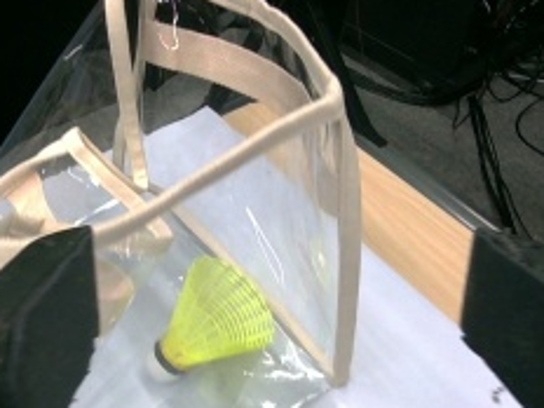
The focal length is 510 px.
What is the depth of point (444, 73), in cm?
150.4
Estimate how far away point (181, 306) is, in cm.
29.3
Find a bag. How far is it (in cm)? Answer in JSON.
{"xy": [179, 146], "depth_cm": 46.8}
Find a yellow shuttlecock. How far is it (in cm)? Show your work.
Position in the image: (219, 327)
Edge pixels: (175, 312), (256, 349)
Size in pixels = √((256 - 175)² + (349 - 312)²) = 89 px
Actual size ≈ 5.2 cm
Depth = focal length × actual size / size in pixels = 510 × 5.2 / 89 = 29.8 cm
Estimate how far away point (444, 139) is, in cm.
144.8
